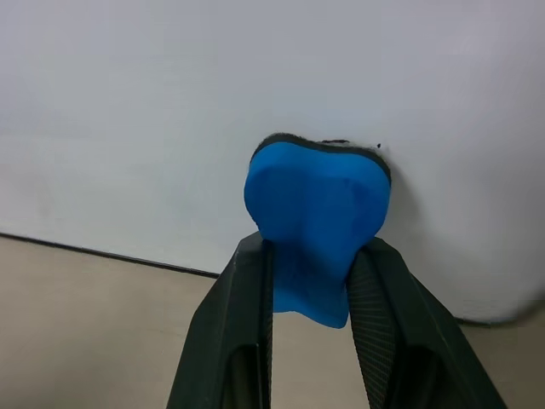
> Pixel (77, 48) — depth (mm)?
80 millimetres
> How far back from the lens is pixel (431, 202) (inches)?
3.3 inches
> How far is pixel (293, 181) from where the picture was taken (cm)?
7.7 centimetres
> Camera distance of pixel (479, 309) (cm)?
11.3 centimetres
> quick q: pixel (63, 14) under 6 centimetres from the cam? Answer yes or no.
no
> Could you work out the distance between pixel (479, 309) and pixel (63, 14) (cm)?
14.7 centimetres
